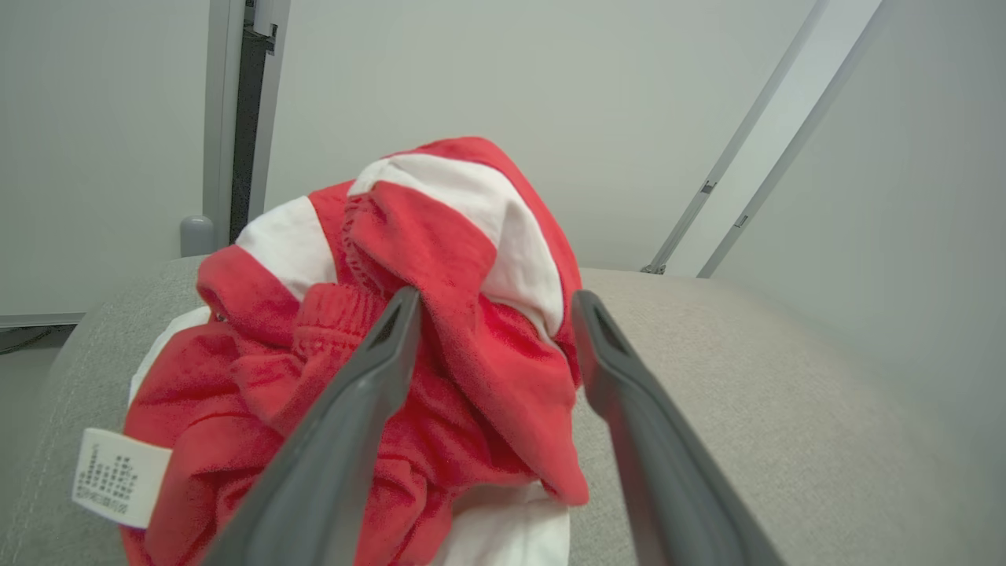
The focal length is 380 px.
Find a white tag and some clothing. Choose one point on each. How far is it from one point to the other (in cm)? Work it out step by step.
White tag: at (120, 462), depth ≈ 11.5 cm
Clothing: at (299, 262), depth ≈ 13.9 cm
Offset in the image plane ≈ 7.9 cm
Depth offset = 13.9 - 11.5 = 2.4 cm
Total distance = √(offset in the image plane² + depth offset²) = √(7.9² + 2.4²) = 8.3 cm
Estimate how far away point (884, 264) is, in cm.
73.1
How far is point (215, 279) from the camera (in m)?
0.128
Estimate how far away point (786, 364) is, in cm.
44.4
